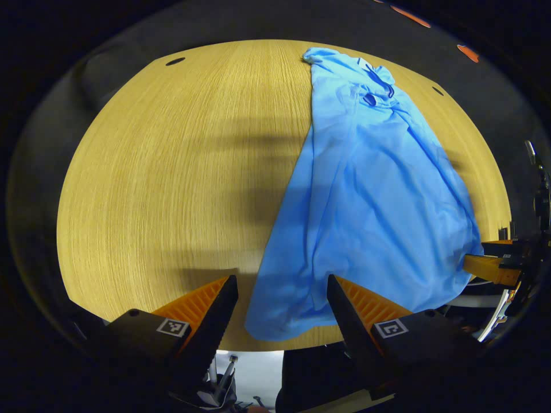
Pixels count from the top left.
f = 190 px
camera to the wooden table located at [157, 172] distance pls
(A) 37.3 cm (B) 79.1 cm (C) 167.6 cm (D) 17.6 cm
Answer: D
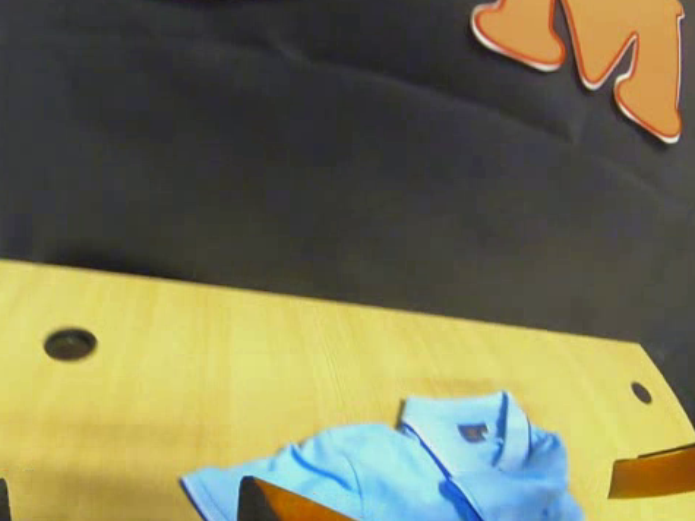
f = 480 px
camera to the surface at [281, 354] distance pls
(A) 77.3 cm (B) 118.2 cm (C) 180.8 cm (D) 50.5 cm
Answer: D
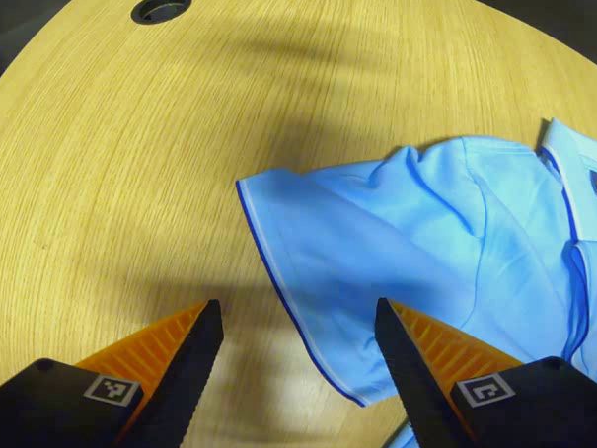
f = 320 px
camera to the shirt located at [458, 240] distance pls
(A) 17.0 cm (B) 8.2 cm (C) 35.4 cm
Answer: A
